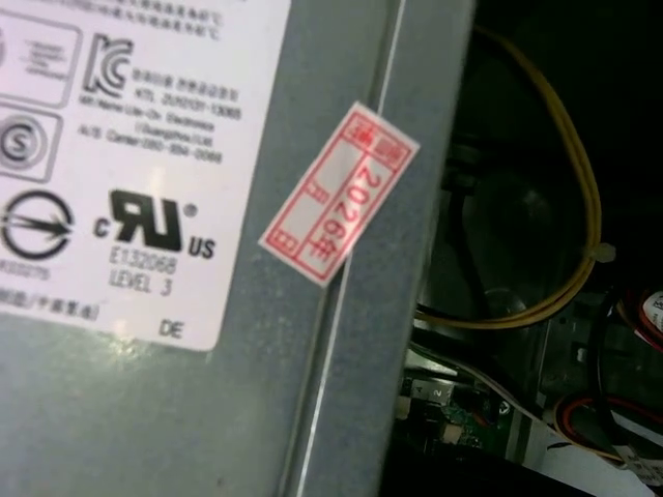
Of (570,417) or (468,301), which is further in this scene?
(468,301)

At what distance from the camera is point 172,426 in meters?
0.034

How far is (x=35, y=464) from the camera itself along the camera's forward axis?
34 millimetres

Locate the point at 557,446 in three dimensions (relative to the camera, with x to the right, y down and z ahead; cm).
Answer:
(10.7, 9.2, 19.3)

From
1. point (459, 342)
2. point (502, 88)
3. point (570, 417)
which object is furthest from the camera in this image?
point (459, 342)

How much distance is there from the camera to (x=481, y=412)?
17.7 centimetres

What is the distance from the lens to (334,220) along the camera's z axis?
36mm

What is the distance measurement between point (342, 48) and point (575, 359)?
20.0 centimetres

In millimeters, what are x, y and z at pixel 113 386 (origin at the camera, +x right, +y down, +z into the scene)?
(-18, 11, 34)

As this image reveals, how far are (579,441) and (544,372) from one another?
3.4 centimetres

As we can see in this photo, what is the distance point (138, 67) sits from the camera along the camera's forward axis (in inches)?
1.38

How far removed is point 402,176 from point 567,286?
0.355ft

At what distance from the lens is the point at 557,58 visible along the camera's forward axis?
0.365 ft

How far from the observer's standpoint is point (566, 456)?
0.635 ft

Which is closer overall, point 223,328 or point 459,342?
point 223,328

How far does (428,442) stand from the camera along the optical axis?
166 mm

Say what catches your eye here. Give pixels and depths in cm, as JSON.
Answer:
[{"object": "grey power supply", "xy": [207, 342], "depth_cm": 3.5}]

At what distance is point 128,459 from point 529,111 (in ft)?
0.532
